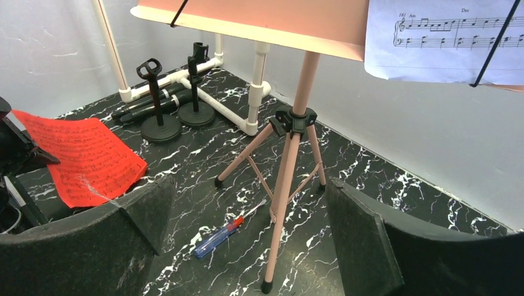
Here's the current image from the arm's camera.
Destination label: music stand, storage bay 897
### Report the distance the white music sheet at x=445, y=44 lies ahead of the fingertips along the gripper's heading. Measure in meters. Roughly is fine. Format: JSON
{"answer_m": 0.13}

### How far ahead of the fingertips, along the approach axis, is the pink rack at x=278, y=19 (meters)? Roughly is fine. Format: JSON
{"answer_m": 0.19}

### What is the separation between the fingertips and the screwdriver at x=222, y=234 (meters)? Roughly is fine. Format: JSON
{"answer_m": 0.44}

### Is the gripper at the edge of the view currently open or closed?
It is open.

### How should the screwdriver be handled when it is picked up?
It should be grasped firmly by its handle, with the tip kept pointed away from people and other objects.

### If the gripper were to line up with the white music sheet at x=445, y=44, would it shift left or right? Format: JSON
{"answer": "right"}

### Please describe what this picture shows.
A music stand with tripod legs holds a sheet of music above a dark marbled floor, with a screwdriver lying beneath it and an orange-red cloth, black stands and white pipes to the left.

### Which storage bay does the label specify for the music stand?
Storage bay 897.

